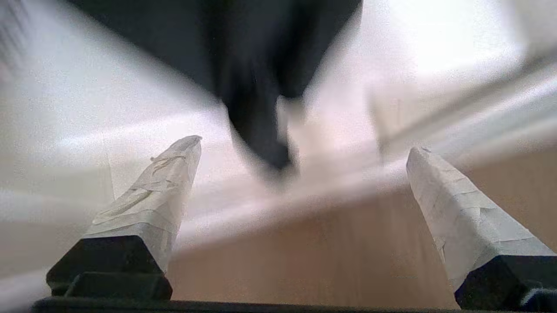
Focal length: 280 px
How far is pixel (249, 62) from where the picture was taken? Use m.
0.285 meters or so.
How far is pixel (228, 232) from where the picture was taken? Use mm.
Roughly 807 millimeters.
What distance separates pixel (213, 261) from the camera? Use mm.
The camera is 780 millimeters from pixel (213, 261).
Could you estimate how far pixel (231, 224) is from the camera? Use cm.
About 81.4 centimeters.
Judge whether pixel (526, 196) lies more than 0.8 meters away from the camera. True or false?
True
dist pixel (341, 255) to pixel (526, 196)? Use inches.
I get 29.7 inches.
